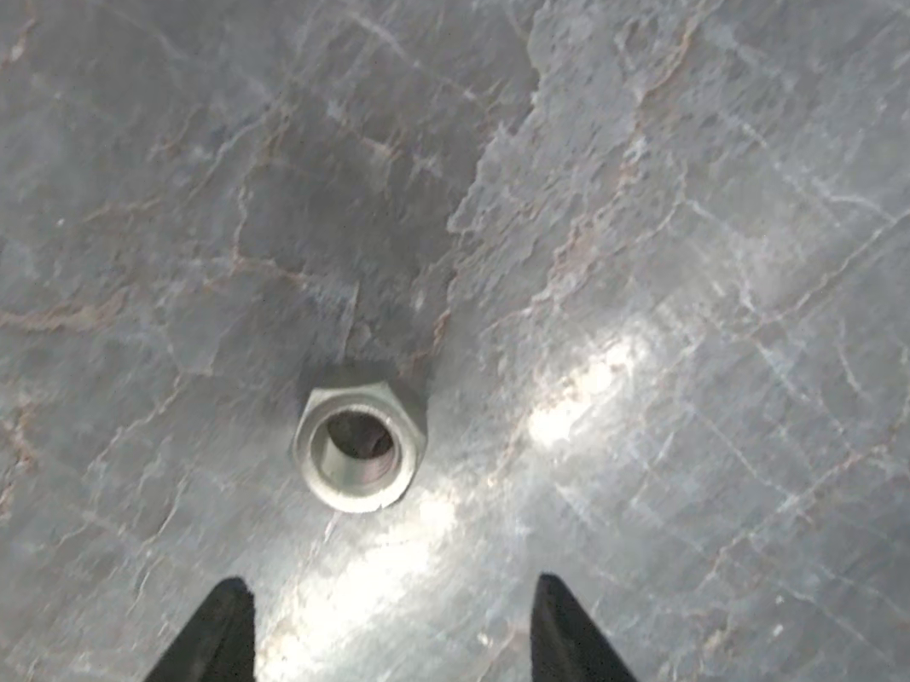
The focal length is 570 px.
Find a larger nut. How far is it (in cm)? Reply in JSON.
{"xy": [340, 440], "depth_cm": 11.8}
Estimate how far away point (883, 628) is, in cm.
12.6
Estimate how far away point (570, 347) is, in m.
0.113
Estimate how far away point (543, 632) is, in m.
0.087
